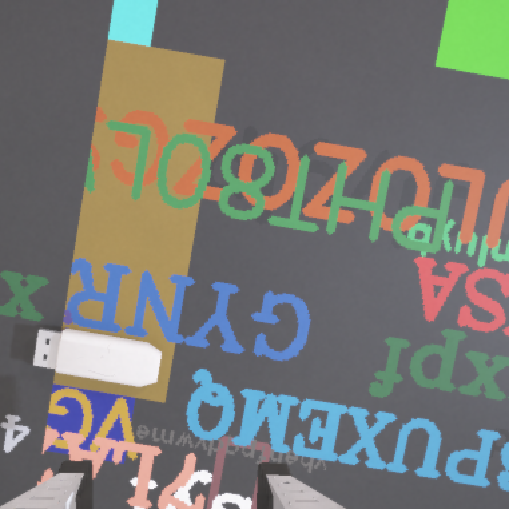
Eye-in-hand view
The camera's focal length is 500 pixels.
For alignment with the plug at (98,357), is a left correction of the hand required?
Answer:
yep
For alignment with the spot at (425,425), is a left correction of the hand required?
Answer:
nope
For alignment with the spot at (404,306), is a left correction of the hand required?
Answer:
nope
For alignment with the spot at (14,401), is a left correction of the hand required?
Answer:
yep
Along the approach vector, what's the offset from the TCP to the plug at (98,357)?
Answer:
Something like 5.0 centimetres.
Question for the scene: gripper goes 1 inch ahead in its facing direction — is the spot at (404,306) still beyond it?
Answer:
yep
